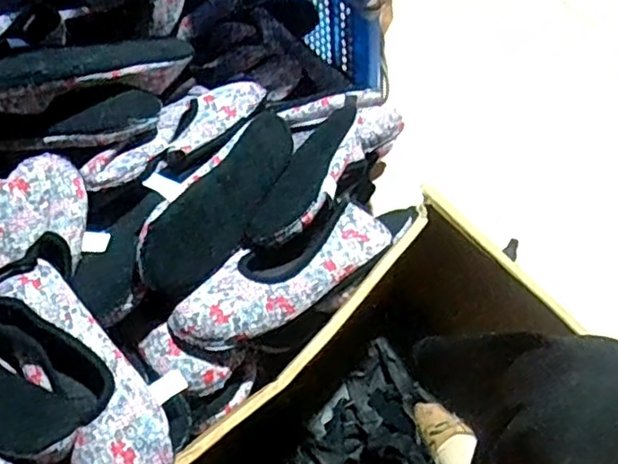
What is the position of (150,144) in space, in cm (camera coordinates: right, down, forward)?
(-18.3, -10.0, 74.3)

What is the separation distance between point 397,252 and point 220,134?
0.264m

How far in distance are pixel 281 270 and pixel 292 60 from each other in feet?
1.587

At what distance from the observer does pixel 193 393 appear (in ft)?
2.168

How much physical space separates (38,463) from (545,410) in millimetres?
406

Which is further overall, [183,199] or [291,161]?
[291,161]

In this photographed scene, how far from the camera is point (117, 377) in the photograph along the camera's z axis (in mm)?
576

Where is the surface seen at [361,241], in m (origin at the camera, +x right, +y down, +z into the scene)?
(0.058, 0.010, 0.719)

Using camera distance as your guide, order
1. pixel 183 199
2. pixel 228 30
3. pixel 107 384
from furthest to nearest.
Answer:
pixel 228 30, pixel 183 199, pixel 107 384

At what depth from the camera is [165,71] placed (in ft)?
2.604

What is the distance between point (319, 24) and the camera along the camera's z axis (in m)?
1.088

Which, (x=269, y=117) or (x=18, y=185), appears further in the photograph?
(x=269, y=117)

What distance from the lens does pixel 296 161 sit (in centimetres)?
78.0

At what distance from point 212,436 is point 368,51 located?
0.658m

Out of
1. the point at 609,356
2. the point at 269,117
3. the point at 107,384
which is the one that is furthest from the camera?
the point at 269,117

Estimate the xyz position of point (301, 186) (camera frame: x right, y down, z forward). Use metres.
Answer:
(-0.009, -0.052, 0.738)

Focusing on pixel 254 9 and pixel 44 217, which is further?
pixel 254 9

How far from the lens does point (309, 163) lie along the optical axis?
776 mm

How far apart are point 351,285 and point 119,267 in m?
0.253

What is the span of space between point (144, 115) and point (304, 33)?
448 mm

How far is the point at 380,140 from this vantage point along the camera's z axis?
90.1 centimetres

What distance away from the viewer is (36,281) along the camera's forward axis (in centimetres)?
62.7

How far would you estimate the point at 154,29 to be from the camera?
957 millimetres
